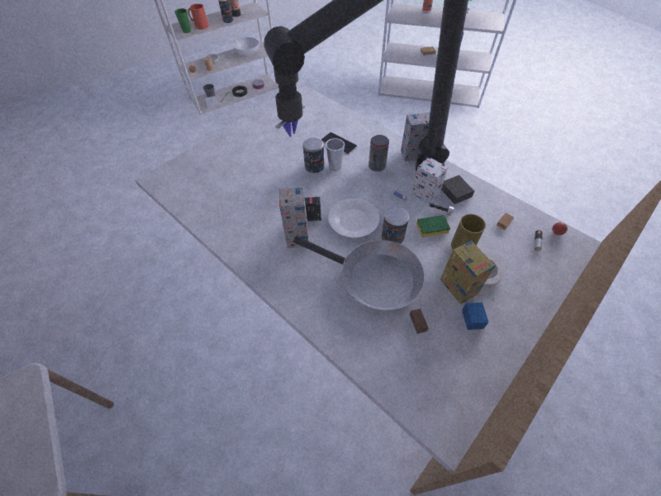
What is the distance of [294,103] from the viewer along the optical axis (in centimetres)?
96.0

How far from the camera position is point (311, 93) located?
1.700 m

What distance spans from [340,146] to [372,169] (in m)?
0.144

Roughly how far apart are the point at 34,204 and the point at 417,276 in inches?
88.56

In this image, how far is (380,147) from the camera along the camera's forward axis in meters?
1.304

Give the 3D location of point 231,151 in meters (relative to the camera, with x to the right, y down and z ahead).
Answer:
(-0.388, -0.379, 1.480)

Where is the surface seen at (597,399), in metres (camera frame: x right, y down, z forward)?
(1.063, 0.603, 1.497)

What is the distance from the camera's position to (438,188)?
4.201ft

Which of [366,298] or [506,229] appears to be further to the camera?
[506,229]

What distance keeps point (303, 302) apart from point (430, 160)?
0.624 m

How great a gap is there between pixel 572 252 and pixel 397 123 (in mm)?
1633

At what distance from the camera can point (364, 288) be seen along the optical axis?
43.76 inches

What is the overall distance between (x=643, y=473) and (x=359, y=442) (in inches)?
40.01

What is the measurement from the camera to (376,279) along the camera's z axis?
1127 mm

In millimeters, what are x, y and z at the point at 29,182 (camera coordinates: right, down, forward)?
(-1817, -396, 2270)

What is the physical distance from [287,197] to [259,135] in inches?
23.55

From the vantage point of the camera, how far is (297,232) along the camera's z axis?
114.3 centimetres

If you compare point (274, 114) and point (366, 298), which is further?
point (274, 114)

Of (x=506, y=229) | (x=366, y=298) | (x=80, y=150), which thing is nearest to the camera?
(x=366, y=298)

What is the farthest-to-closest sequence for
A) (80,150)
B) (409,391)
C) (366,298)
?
(80,150), (366,298), (409,391)

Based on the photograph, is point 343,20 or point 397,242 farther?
point 397,242

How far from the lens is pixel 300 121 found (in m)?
1.586

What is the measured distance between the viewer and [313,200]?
1.204 m
